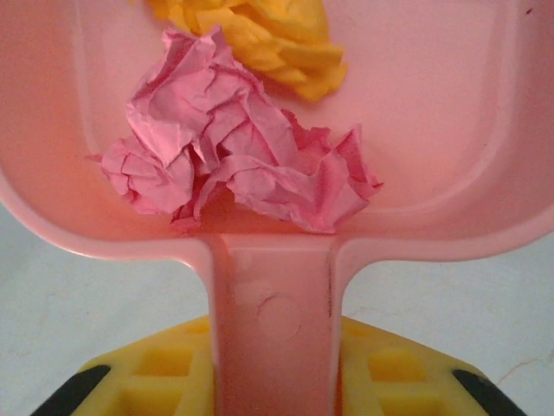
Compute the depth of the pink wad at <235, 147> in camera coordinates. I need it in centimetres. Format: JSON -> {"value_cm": 7.0}
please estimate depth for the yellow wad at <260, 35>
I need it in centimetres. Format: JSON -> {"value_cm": 8.6}
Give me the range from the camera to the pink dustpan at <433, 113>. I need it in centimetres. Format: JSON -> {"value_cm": 9.3}
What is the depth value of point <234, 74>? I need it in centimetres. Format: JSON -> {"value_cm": 7.2}
